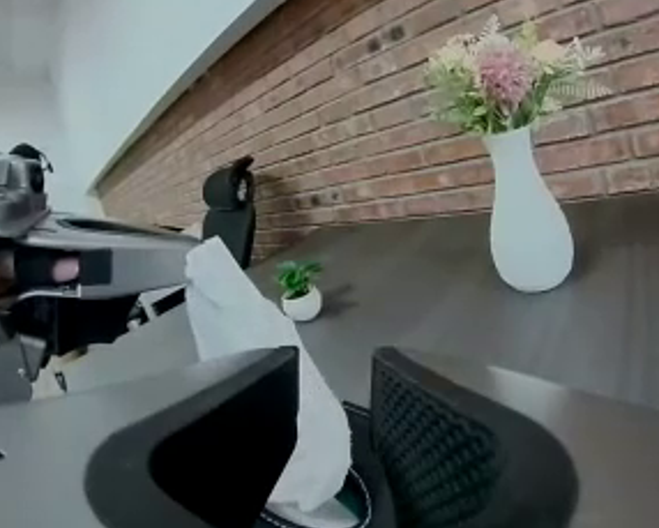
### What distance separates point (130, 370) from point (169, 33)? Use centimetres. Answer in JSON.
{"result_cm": 113.2}

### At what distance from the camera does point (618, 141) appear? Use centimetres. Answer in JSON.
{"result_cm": 47.5}

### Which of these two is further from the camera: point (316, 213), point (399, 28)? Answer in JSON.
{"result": "point (316, 213)"}

